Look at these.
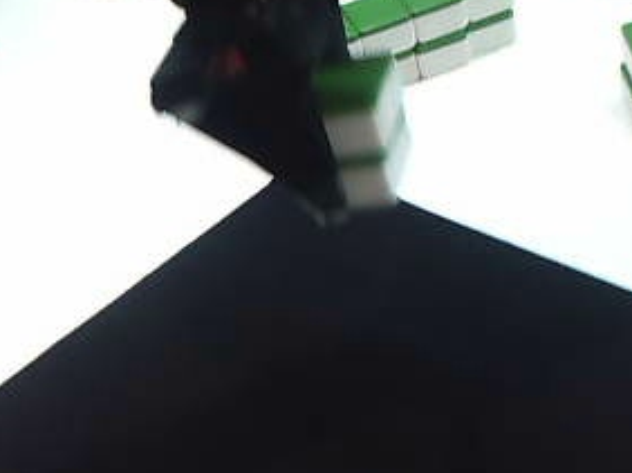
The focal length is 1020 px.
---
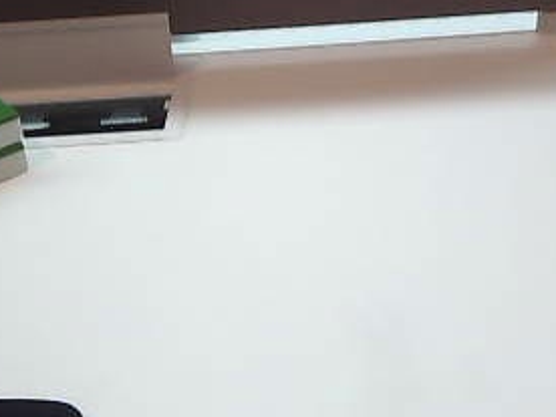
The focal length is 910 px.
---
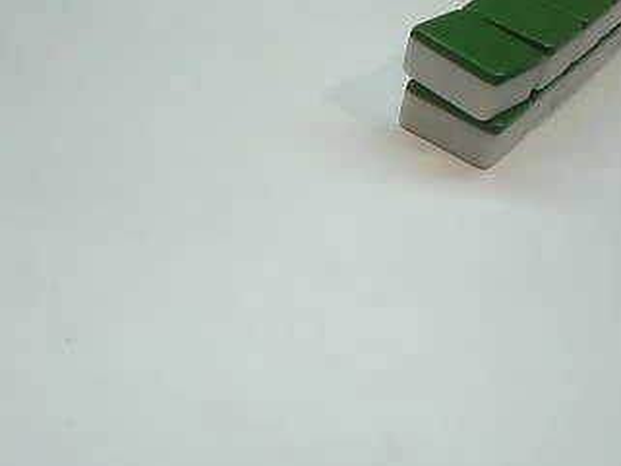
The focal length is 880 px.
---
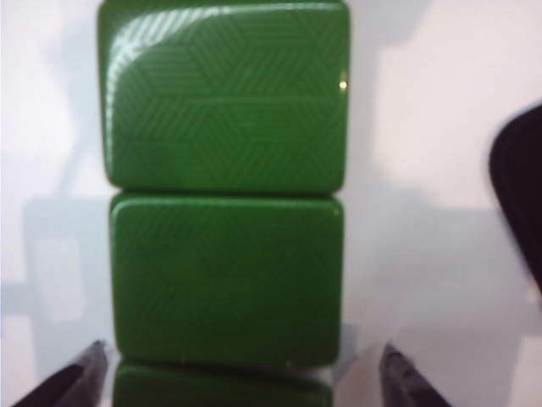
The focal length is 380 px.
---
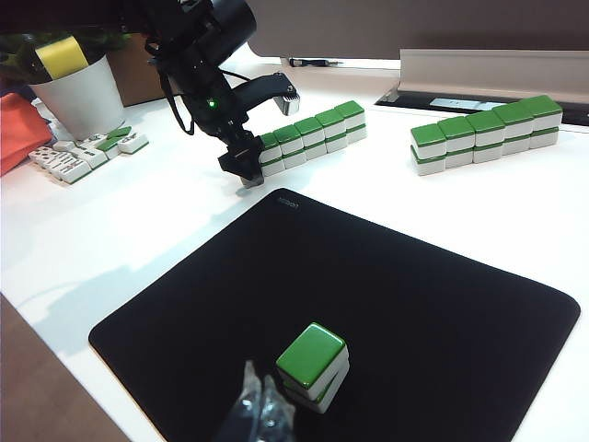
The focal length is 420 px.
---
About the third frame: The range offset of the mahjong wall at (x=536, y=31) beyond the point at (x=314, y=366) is 9cm.
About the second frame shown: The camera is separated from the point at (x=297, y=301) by 49cm.
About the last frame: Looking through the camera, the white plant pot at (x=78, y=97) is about 81cm away.
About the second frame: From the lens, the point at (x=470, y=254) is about 51cm away.
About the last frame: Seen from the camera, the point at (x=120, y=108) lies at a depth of 90cm.
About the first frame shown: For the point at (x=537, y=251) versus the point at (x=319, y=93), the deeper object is the point at (x=537, y=251).
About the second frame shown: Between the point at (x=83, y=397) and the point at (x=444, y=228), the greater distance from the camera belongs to the point at (x=444, y=228).
